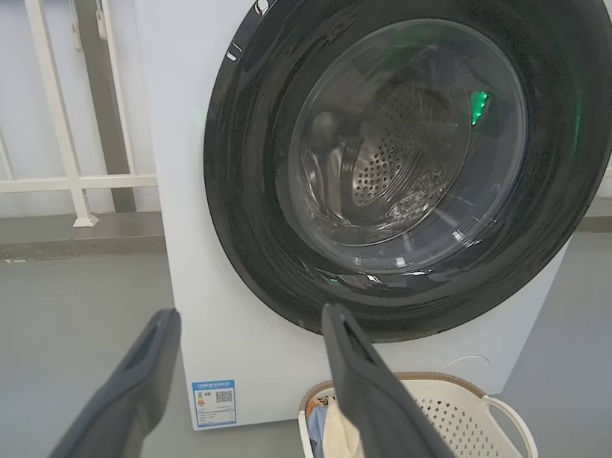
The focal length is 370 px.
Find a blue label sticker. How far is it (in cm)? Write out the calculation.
Position in the image: (215, 401)
Edges: (194, 405), (234, 402)
Apparent span = sqrt((234 - 194)**2 + (405 - 402)**2) = 40 px
Real span ~ 6.0 cm
Distance from the camera = focal length * real span / apparent span = 370 * 6.0 / 40 = 55.5 cm
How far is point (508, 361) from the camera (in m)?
0.606
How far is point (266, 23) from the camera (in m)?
0.312
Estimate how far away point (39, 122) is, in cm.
101.7
